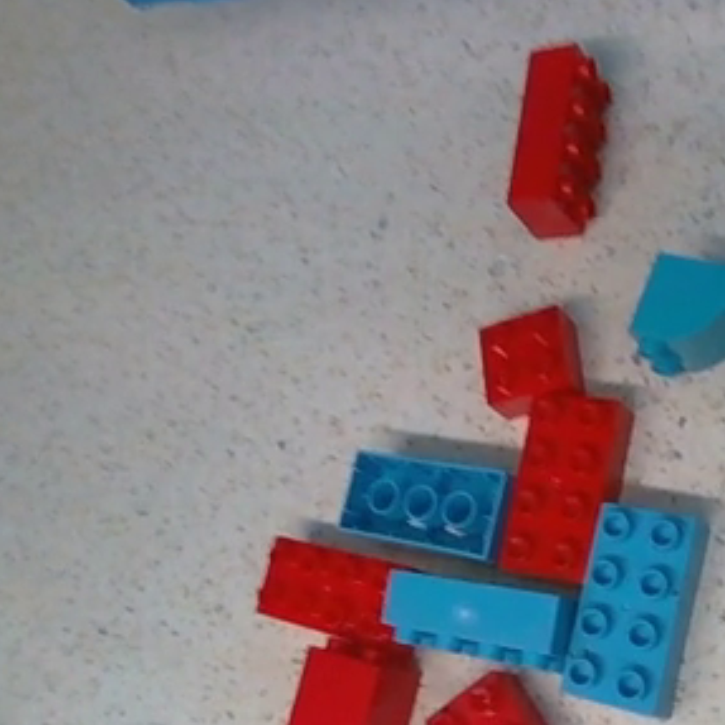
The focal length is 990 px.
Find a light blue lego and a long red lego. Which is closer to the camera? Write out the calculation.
Light blue lego: at (647, 557), depth ≈ 31.4 cm
Long red lego: at (557, 145), depth ≈ 35.5 cm
Compare the depths: 31.4 < 35.5
Closer to the camera: light blue lego
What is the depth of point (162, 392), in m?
0.471
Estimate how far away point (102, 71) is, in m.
0.561
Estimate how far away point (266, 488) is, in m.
0.423
